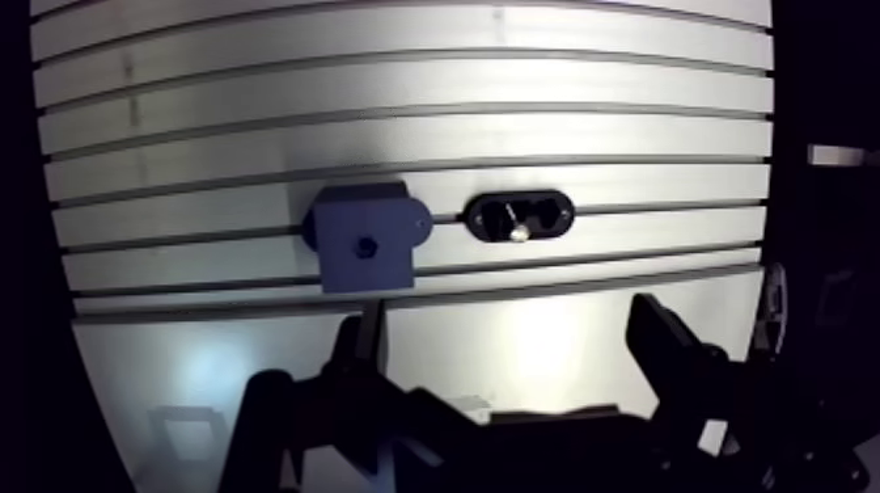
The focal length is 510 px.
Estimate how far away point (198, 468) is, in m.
0.518
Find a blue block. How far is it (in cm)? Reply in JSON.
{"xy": [364, 239], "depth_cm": 39.8}
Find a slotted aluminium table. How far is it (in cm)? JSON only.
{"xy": [392, 80], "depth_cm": 42.1}
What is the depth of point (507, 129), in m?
0.442
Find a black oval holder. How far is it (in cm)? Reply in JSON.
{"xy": [520, 216], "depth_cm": 43.6}
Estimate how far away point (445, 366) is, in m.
0.500
